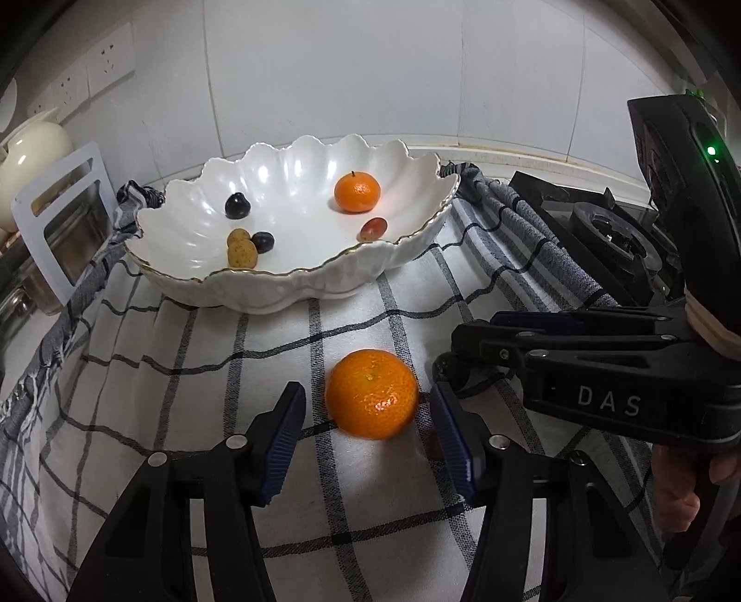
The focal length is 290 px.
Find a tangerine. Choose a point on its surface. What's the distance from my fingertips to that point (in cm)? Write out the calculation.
Where the fingertips would meet: pixel (366, 388), depth ≈ 13.1 cm
Tangerine: pixel (371, 396), depth ≈ 12.0 cm
Forward = object depth − fingertip depth = 12.0 − 13.1 = -1.1 cm
Right of the fingertips ≈ 0.2 cm
Down from the fingertips ≈ 0.0 cm
Distance = √(forward² + right² + down²) = √((-1.1)² + 0.2² + 0.0²) = 1.1 cm
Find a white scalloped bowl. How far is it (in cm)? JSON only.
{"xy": [271, 182], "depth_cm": 30.2}
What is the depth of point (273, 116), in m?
0.289
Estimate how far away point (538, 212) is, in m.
0.212
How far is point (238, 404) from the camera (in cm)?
14.7
